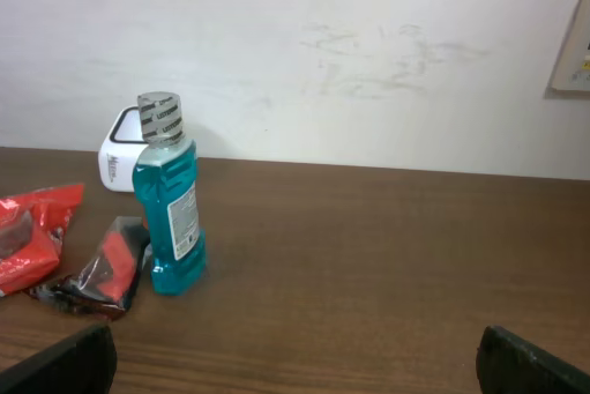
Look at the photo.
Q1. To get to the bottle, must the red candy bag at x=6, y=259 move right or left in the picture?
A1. Right.

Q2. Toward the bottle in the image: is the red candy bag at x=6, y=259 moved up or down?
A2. Up.

